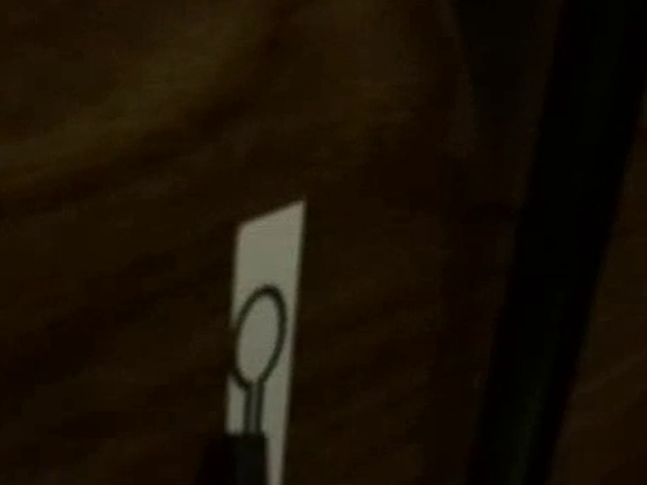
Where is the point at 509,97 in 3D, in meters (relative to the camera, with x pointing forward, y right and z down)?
(0.202, 0.030, -0.023)

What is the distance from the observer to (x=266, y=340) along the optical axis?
174 millimetres

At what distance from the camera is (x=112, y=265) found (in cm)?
14.4

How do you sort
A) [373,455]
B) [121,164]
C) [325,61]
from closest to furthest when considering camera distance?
[121,164], [325,61], [373,455]

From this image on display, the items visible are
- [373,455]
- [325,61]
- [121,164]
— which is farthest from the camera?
[373,455]

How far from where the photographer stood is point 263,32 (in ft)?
0.495

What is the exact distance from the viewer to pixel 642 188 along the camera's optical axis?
265mm

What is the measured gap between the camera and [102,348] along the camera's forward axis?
14.8 centimetres

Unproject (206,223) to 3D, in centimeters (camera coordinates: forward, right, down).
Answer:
(15.5, -1.5, -0.2)

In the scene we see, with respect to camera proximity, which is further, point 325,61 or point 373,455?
point 373,455

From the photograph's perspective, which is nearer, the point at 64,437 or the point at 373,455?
the point at 64,437

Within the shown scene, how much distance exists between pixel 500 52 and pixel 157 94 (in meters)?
0.072

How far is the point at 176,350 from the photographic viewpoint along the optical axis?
159 millimetres

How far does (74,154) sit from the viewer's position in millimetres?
134

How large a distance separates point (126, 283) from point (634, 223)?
0.154m

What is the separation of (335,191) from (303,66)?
2.2cm

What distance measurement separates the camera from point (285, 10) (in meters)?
0.152

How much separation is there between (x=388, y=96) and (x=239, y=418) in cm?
5.1

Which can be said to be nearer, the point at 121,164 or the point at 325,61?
the point at 121,164

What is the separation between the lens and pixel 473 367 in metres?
0.229

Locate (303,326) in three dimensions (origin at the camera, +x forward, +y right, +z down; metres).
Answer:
(0.180, -0.003, 0.013)

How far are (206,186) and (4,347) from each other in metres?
0.033

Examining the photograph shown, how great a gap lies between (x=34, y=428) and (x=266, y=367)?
0.138 ft
